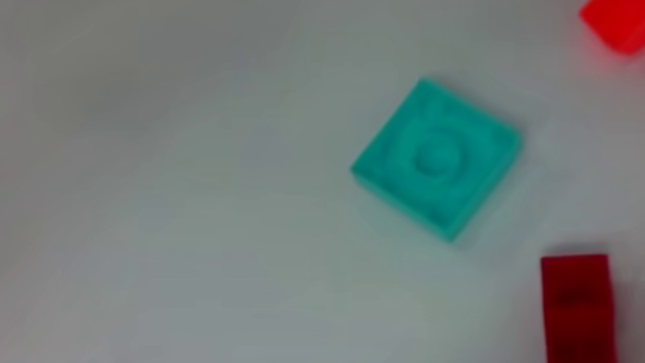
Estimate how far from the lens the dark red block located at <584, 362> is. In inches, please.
8.1 in
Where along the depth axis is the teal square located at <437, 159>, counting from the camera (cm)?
23.2 cm
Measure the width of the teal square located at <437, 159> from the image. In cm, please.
3.4 cm
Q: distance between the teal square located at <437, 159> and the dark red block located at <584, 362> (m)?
0.063 m
